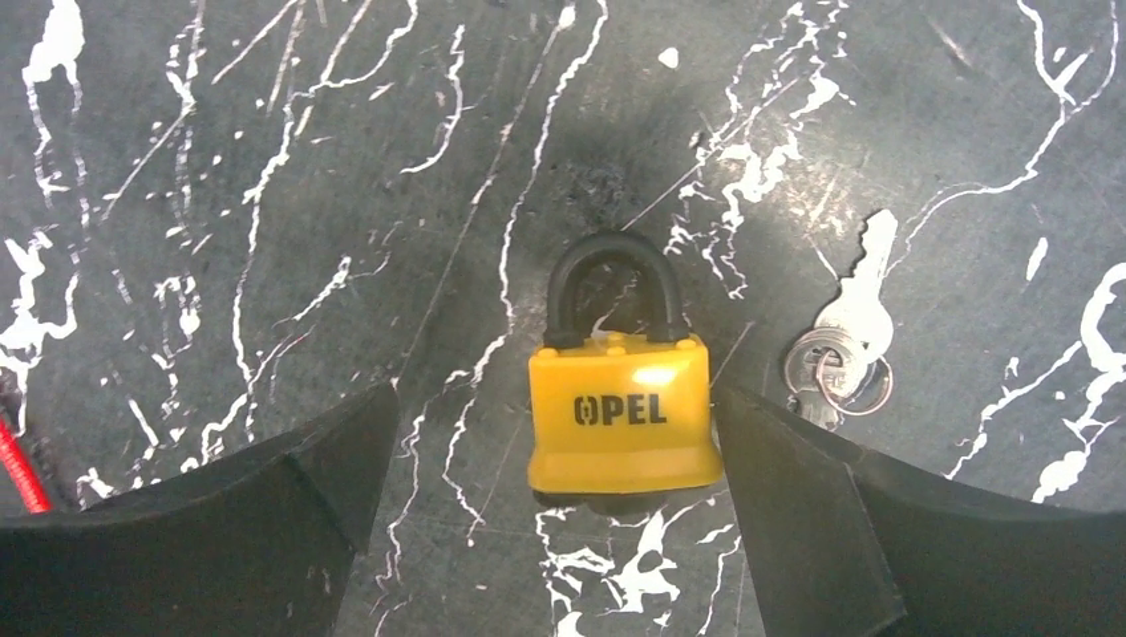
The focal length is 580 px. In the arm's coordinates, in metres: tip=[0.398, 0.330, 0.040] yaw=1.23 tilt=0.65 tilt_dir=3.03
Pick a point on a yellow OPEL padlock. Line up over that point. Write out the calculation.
Yellow OPEL padlock: at (619, 384)
Where the gripper would land: (556, 397)
Error right in the picture: about 0.017 m
Error up in the picture: about 0.007 m
Picture right, in the arm's axes = (cos(yaw), sin(yaw)) = (cos(1.23), sin(1.23)) = (0.334, 0.942)
Picture up, in the arm's axes = (-sin(yaw), cos(yaw)) = (-0.942, 0.334)
Move = error right * picture right + error up * picture up = 0.017 * (0.334, 0.942) + 0.007 * (-0.942, 0.334) = (-0.001, 0.018) m
New position = tip + move = (0.398, 0.330) + (-0.001, 0.018) = (0.397, 0.348) m
Distance to move = sqrt((-0.001)^2 + 0.018^2) = 0.018 m
Lined up already (within 0.02 m)? 0.018 < 0.02, so yes
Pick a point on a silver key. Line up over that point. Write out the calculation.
Silver key: at (858, 315)
Where the gripper would land: (556, 397)
Error right in the picture: about 0.076 m
Error up in the picture: about 0.021 m
Picture right, in the arm's axes = (cos(yaw), sin(yaw)) = (cos(1.23), sin(1.23)) = (0.334, 0.942)
Picture up, in the arm's axes = (-sin(yaw), cos(yaw)) = (-0.942, 0.334)
Move = error right * picture right + error up * picture up = 0.076 * (0.334, 0.942) + 0.021 * (-0.942, 0.334) = (0.006, 0.079) m
New position = tip + move = (0.398, 0.330) + (0.006, 0.079) = (0.404, 0.409) m
Distance to move = sqrt(0.006^2 + 0.079^2) = 0.079 m
Lined up already (within 0.02 m)? 0.079 >= 0.02, so no
